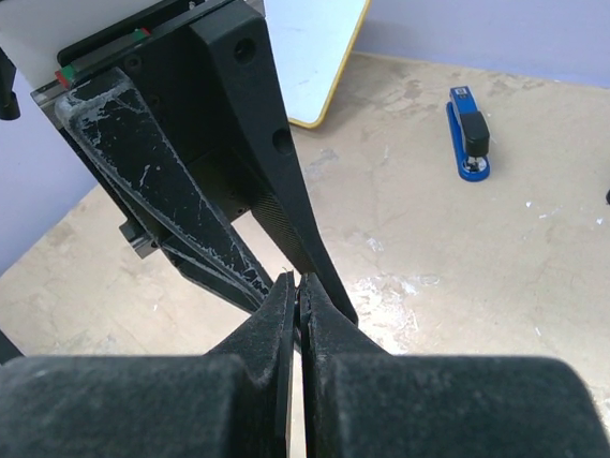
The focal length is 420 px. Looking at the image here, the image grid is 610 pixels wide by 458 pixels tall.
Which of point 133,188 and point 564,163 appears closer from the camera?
point 133,188

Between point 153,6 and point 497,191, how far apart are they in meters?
0.47

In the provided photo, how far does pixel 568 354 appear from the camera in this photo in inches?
15.00

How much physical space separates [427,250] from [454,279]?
0.154ft

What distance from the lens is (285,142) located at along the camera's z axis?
0.15 meters

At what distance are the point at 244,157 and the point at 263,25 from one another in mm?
45

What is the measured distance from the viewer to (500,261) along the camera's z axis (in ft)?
1.49

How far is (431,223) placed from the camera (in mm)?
504

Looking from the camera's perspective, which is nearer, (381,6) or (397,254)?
(397,254)

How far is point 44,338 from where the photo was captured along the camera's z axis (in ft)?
1.79

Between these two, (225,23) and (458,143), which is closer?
(225,23)

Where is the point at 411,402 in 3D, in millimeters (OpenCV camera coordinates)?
(8, 13, 32)

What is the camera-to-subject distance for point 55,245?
25.64 inches

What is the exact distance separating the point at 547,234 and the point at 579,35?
0.938 feet

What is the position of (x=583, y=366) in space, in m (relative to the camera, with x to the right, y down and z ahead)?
(0.250, 0.123, 0.372)

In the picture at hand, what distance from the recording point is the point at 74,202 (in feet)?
2.37

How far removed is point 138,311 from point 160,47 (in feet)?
1.54

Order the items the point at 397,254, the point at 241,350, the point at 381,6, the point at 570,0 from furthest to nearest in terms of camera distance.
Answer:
the point at 381,6
the point at 570,0
the point at 397,254
the point at 241,350

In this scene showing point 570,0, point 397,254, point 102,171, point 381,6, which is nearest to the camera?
point 102,171

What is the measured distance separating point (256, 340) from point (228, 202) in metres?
0.11

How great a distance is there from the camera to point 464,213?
0.50 metres

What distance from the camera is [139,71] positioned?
0.13 metres

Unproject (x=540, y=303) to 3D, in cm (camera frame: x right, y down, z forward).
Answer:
(23.5, 7.4, 41.6)
